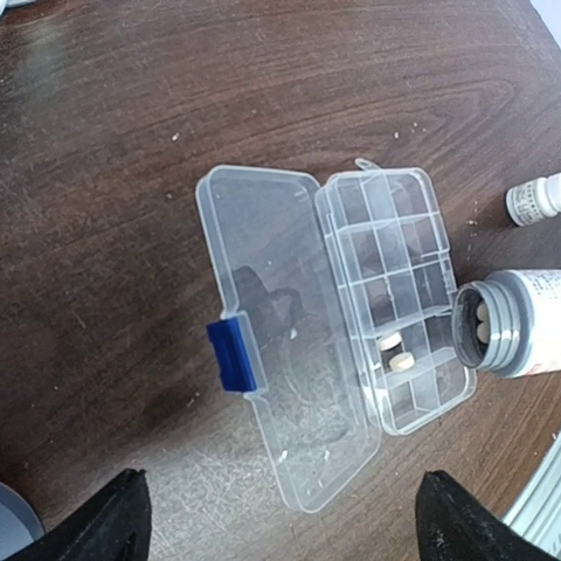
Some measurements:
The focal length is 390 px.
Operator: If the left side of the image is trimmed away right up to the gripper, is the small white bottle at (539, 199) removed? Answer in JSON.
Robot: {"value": "no"}
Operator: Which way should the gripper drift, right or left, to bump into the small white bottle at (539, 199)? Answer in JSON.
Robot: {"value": "right"}
